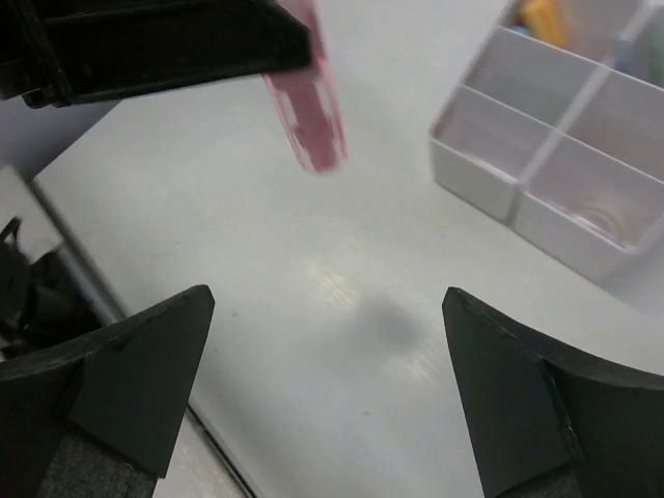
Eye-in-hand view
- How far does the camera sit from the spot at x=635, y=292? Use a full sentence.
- The spot at x=635, y=292 lies at roughly 338 mm from the camera.
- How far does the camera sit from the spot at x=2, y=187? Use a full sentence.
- The spot at x=2, y=187 lies at roughly 568 mm from the camera.
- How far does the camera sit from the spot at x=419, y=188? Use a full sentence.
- The spot at x=419, y=188 lies at roughly 424 mm from the camera.
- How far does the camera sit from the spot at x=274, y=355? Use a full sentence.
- The spot at x=274, y=355 lies at roughly 387 mm from the camera.
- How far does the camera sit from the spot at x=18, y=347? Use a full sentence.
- The spot at x=18, y=347 lies at roughly 392 mm from the camera.
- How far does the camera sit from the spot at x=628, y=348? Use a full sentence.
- The spot at x=628, y=348 lies at roughly 323 mm from the camera.
